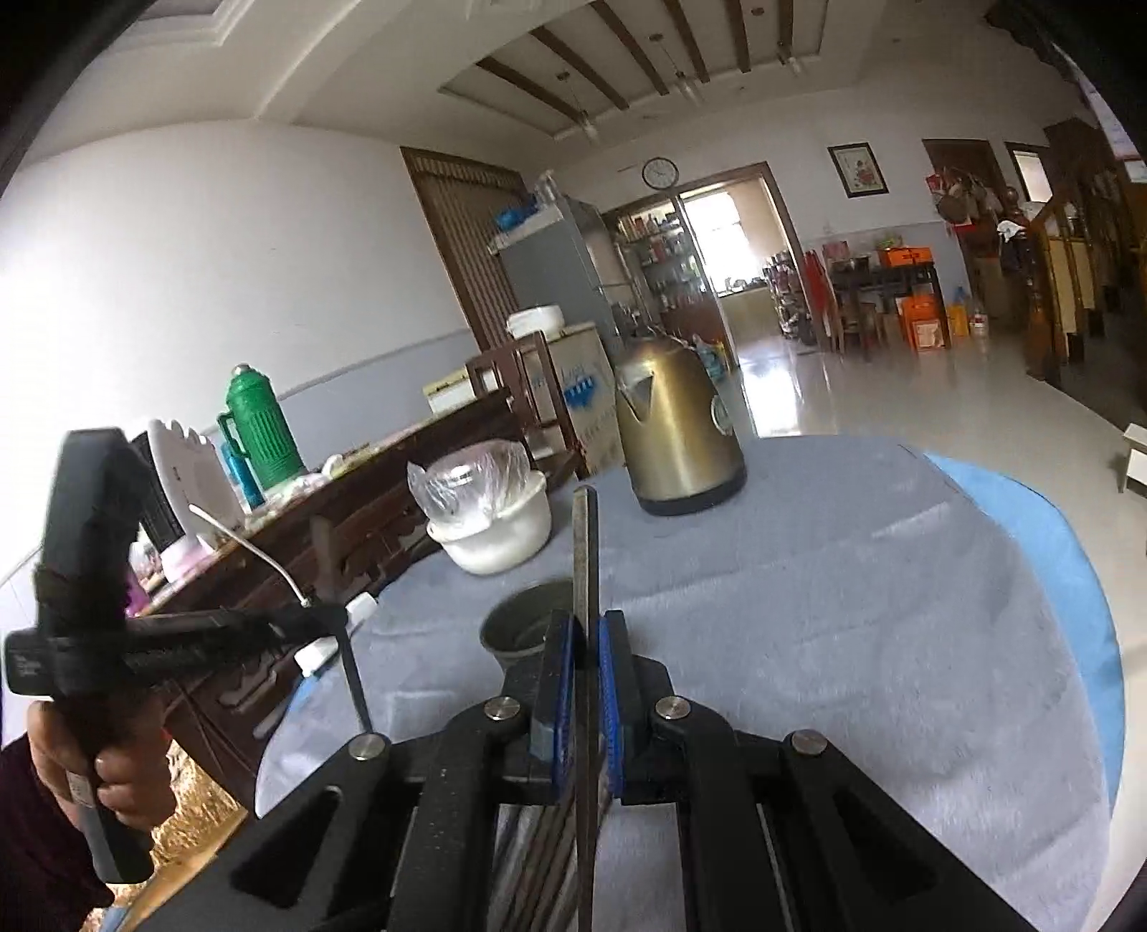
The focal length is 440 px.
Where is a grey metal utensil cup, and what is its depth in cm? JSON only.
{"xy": [511, 632], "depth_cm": 29.8}
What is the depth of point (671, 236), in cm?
379.7
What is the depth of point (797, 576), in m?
0.36
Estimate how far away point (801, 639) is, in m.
0.30
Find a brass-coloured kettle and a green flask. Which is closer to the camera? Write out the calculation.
Brass-coloured kettle: at (682, 451), depth: about 51.4 cm
Green flask: at (264, 438), depth: about 84.3 cm
Comparison: 51.4 < 84.3
Closer to the camera: brass-coloured kettle
